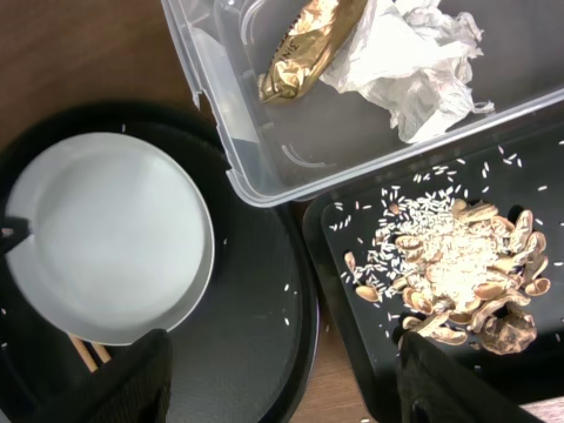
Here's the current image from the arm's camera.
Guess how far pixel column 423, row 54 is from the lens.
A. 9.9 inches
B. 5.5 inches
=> A
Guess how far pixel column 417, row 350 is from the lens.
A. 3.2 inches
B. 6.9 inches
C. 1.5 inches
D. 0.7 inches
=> A
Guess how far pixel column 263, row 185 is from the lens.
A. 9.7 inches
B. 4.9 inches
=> A
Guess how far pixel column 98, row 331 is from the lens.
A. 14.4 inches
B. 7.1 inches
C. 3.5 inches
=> A
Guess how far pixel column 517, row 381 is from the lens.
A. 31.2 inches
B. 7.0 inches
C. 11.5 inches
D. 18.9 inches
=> C
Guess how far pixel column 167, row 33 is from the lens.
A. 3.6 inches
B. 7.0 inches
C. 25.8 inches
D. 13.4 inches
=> D
